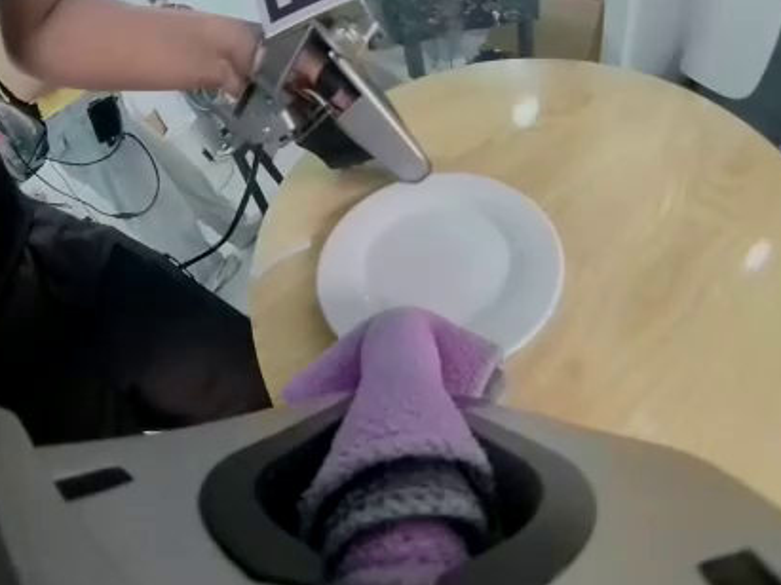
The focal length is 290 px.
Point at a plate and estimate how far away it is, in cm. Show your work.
Position in the image: (438, 255)
Edge pixels: (323, 246), (562, 273)
Span in pixels = sqrt((562 - 323)^2 + (273 - 246)^2) = 241 px
Actual span: about 15.6 cm
Depth = focal length * actual span / span in pixels = 290 * 15.6 / 241 = 18.8 cm
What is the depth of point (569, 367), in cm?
12.9
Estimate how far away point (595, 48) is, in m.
0.75
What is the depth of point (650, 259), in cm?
14.9
